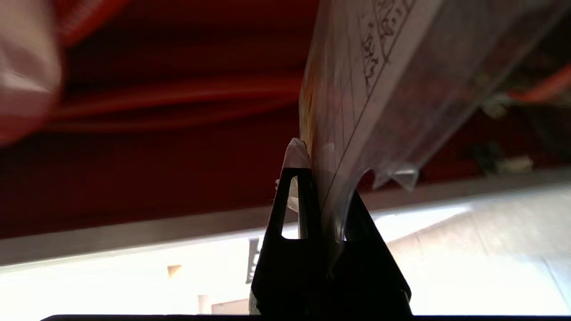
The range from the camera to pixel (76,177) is 26.6 centimeters.
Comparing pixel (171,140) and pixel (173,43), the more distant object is pixel (171,140).
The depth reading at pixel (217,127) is 31.2 centimeters.
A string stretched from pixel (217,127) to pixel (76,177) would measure 13.9 centimeters.
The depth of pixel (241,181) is 29.0 centimeters.
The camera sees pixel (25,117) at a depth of 20.3 centimeters.
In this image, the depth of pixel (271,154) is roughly 30.8 centimeters.
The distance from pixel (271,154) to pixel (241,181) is 4.4 centimeters.
